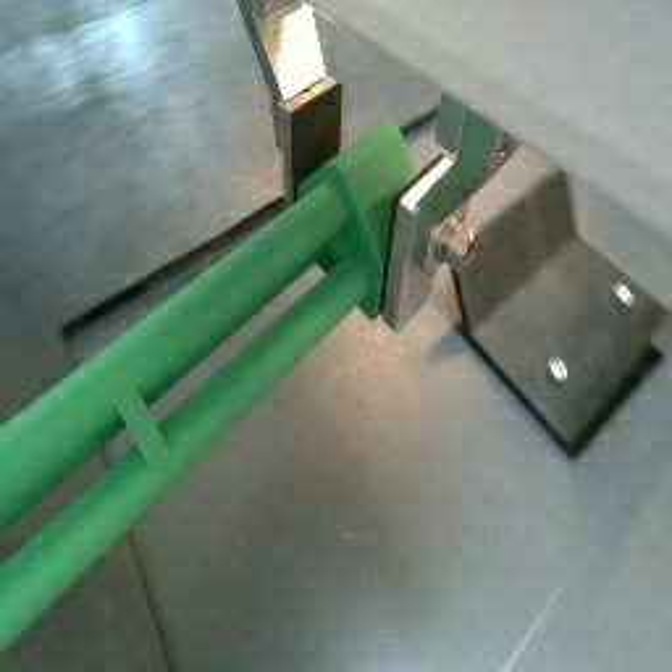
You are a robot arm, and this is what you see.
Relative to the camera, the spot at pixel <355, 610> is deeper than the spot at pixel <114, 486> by ten centimetres.
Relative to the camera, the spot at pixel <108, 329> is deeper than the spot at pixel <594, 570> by six centimetres.
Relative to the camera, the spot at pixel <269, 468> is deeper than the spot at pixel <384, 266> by ten centimetres.
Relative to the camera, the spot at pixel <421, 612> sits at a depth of nineteen centimetres.
